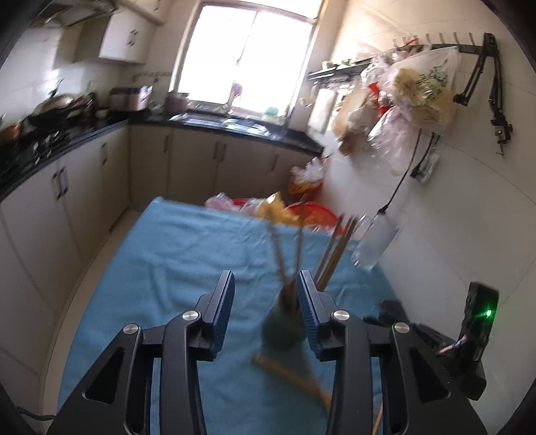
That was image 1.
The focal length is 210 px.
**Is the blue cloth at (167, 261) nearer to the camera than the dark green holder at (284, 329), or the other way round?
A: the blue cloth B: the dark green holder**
B

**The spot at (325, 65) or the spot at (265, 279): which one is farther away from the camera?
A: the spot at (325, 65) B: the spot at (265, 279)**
A

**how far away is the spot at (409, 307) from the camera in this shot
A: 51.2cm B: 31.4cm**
A

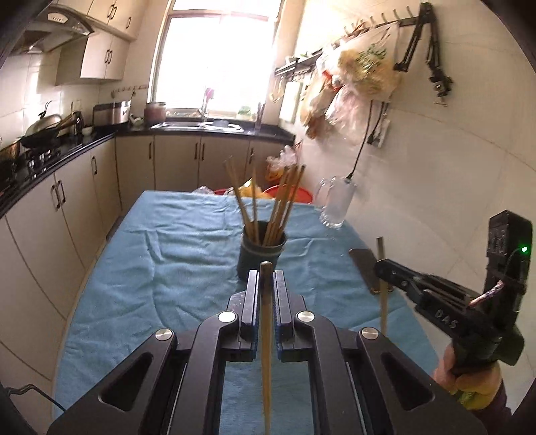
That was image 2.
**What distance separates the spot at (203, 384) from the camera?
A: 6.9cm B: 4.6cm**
B

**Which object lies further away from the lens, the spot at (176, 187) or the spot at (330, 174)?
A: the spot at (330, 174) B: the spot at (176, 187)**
B

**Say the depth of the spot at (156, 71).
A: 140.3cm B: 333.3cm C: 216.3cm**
A

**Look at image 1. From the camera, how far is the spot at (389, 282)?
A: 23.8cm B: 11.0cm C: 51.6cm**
C

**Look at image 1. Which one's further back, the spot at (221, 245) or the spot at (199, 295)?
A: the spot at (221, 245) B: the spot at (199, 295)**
A

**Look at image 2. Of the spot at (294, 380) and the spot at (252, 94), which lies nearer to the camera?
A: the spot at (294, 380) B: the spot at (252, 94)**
A

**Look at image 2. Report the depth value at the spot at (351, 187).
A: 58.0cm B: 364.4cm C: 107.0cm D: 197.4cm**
A

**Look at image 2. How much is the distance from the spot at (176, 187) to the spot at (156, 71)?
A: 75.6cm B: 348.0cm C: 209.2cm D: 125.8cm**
D

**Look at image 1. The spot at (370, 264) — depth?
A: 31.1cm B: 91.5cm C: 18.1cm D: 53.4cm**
D

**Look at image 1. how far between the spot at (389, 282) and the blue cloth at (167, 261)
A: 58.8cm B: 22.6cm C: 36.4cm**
A

